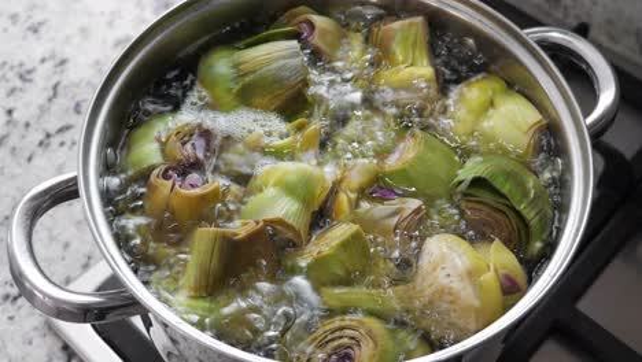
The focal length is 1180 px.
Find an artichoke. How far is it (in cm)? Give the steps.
Pixel: (434, 292)
Endpoints: (324, 303), (500, 285)
Size in pixels = sqrt((500 - 324)**2 + (303 - 285)**2) = 177 px
Real size ~ 9.0 cm
Distance = focal length * real size / size in pixels = 1180 * 9.0 / 177 = 60.0 cm
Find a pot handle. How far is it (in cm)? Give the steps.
Pixel: (36, 274)
Endpoints: (22, 199), (91, 322)
Size in pixels = sqrt((91 - 22)**2 + (322 - 199)**2) = 141 px
Real size ~ 7.2 cm
Distance = focal length * real size / size in pixels = 1180 * 7.2 / 141 = 60.3 cm
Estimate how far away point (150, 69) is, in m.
0.690
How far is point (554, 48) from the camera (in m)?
0.706
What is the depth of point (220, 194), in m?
0.632
